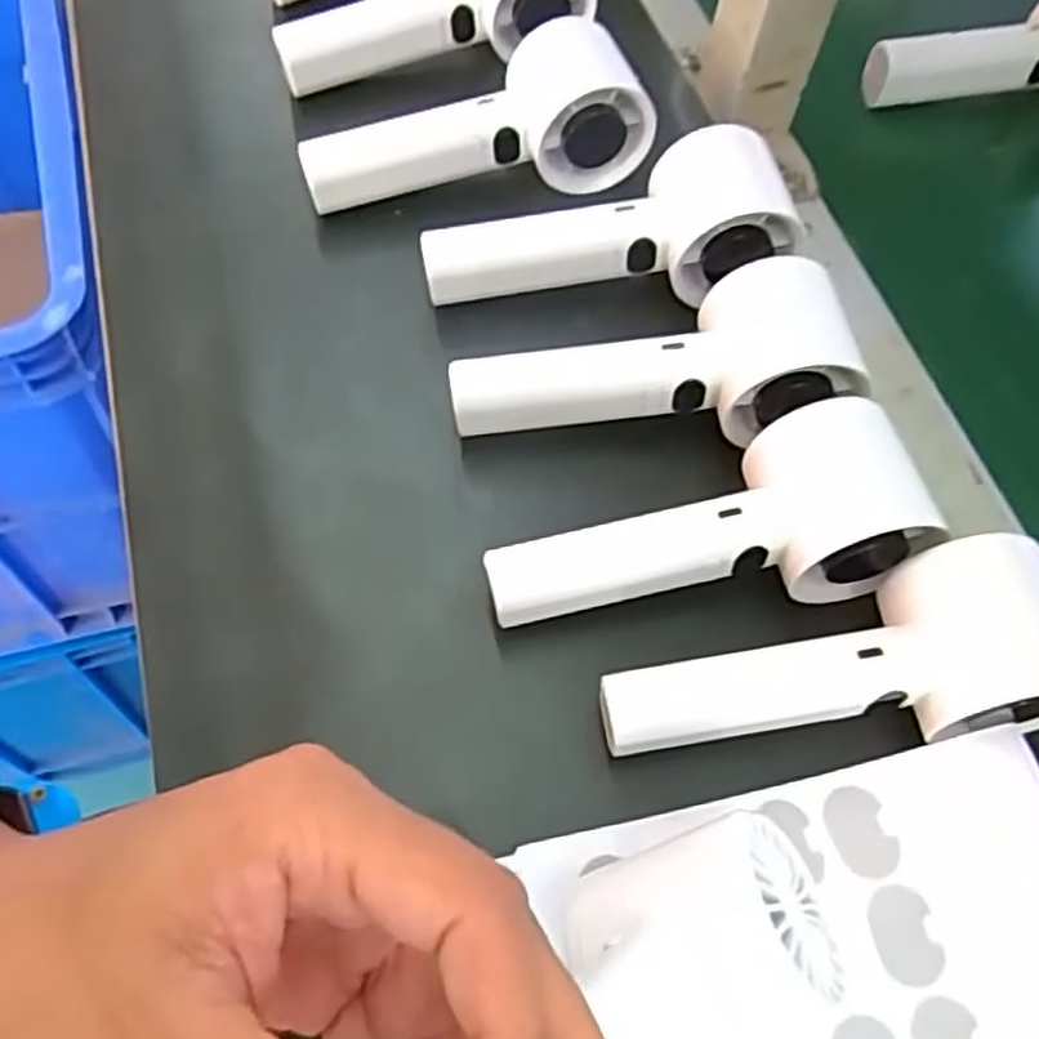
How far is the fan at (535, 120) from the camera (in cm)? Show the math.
Edges: (319, 214), (628, 62)
Real span ≈ 15.9 cm
Span in pixels = √((628 - 319)² + (214 - 62)²) = 344 px
Focal length ≈ 930 px
Depth = focal length × real span / span in pixels = 930 × 15.9 / 344 = 43.0 cm
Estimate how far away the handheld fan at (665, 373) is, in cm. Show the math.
Edges: (464, 438), (844, 312)
Real span ≈ 15.8 cm
Span in pixels = √((844 - 464)² + (438 - 312)²) = 400 px
Depth = focal length × real span / span in pixels = 930 × 15.8 / 400 = 36.7 cm
